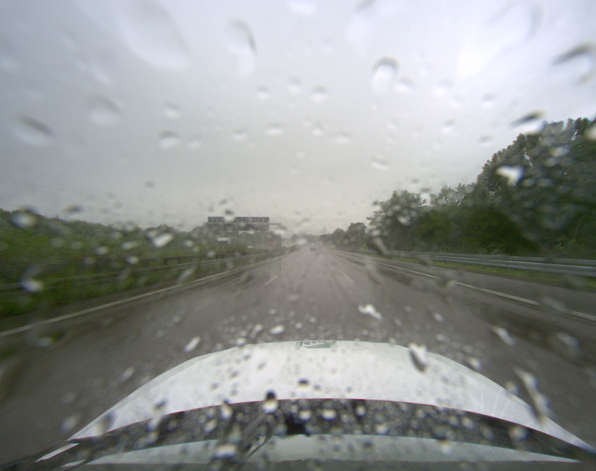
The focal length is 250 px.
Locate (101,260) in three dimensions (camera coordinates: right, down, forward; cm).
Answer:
(-686, 88, 930)

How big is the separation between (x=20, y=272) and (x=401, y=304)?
9.72m

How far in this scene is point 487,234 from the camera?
111ft

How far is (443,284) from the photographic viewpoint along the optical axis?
916 centimetres

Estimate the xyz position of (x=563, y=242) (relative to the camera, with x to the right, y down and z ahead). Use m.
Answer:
(21.35, 0.52, 19.03)

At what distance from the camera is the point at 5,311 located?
241 inches

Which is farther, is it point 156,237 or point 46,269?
point 156,237

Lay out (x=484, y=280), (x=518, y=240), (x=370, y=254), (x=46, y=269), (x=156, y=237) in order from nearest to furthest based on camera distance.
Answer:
(x=46, y=269)
(x=484, y=280)
(x=518, y=240)
(x=370, y=254)
(x=156, y=237)

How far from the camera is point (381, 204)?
65.5 metres

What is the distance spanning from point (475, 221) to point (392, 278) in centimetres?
3027

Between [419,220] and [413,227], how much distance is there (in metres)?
2.96

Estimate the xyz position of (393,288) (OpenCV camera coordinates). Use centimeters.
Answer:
(342, 188, 877)

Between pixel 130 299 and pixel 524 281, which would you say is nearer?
pixel 130 299

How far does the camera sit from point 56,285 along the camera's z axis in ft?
23.8

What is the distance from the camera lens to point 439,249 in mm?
37784

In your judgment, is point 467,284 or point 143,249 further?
point 143,249

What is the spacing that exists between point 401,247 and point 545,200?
867 inches

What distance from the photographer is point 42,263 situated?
23.4 feet

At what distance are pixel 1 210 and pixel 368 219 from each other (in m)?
79.1

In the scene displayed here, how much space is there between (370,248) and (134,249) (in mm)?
36915

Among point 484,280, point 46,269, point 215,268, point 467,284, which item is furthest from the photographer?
point 215,268

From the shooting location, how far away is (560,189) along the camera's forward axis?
75.8 feet

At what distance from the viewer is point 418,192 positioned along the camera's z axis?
61.6 meters
